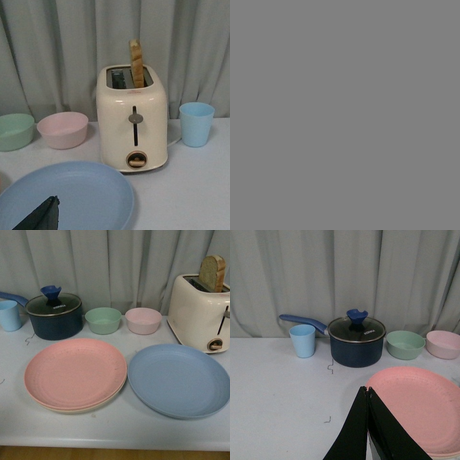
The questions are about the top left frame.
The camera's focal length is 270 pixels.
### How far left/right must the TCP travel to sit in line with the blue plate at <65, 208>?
12.9 cm left

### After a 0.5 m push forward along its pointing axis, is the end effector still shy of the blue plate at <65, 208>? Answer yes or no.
No

